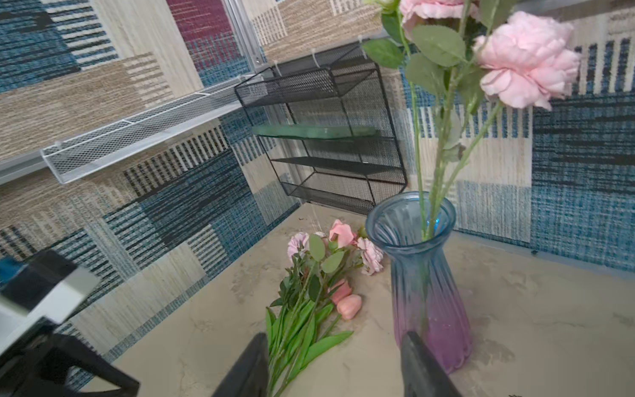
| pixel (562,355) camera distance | 35.7 cm |
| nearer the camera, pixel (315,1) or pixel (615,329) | pixel (615,329) |
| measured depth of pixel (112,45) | 60.8 cm |
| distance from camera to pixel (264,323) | 58.2 cm |
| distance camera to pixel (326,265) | 54.6 cm |
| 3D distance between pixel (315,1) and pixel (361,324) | 59.7 cm |
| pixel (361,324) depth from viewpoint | 50.2 cm |
